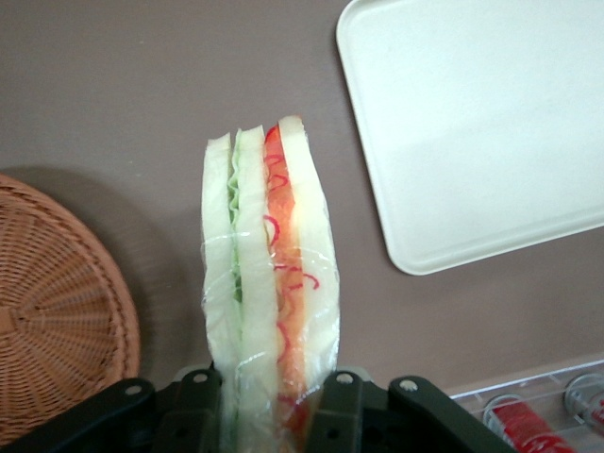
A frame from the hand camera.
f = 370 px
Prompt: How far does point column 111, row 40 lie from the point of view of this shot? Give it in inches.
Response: 13.1 inches

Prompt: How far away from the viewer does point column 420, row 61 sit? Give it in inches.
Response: 13.4 inches

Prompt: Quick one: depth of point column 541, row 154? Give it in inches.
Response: 14.1 inches

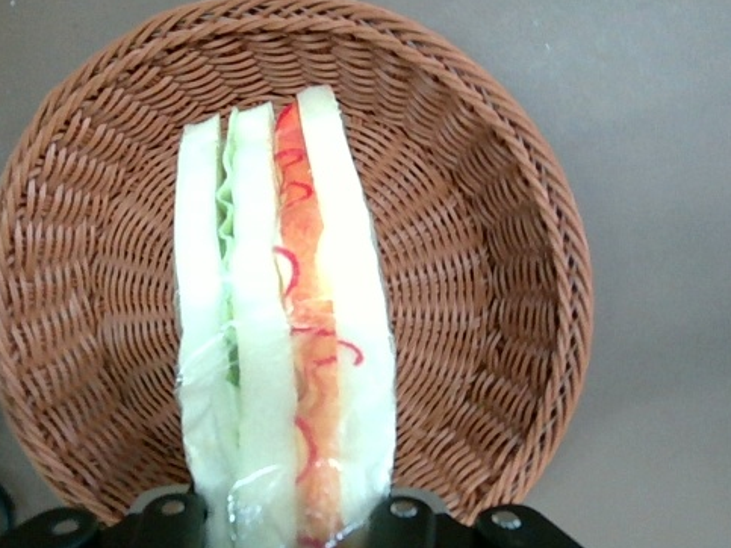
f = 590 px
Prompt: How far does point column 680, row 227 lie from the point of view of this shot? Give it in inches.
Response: 12.7 inches

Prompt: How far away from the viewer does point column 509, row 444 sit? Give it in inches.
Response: 11.4 inches

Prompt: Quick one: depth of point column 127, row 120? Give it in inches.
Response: 11.3 inches

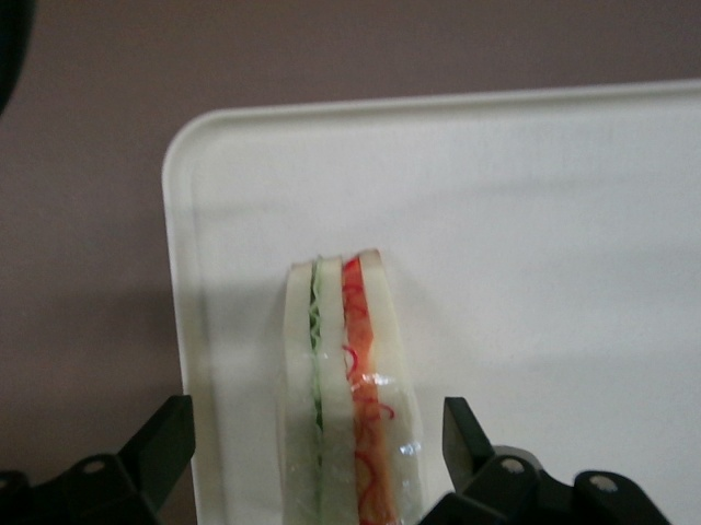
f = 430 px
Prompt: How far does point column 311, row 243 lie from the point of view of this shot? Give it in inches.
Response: 8.7 inches

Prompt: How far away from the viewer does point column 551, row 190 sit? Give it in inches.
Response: 8.8 inches

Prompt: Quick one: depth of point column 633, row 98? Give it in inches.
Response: 8.7 inches

